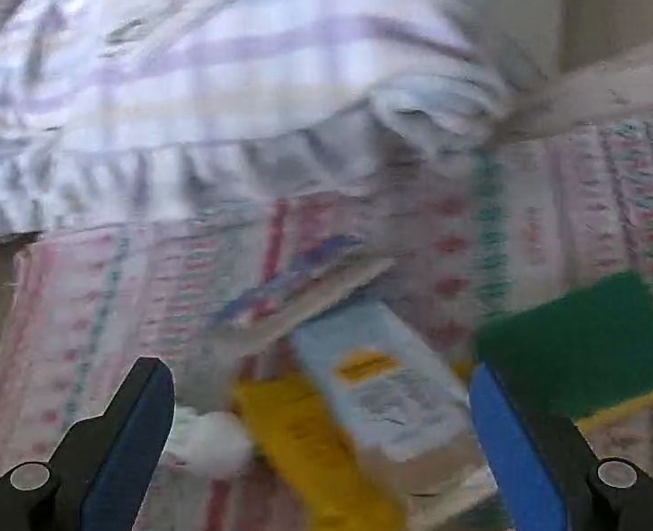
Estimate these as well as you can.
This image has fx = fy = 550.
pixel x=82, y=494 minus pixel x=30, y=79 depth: -43 centimeters.
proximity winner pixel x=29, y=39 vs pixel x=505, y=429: Pixel x=505, y=429.
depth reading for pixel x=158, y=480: 32 centimeters.
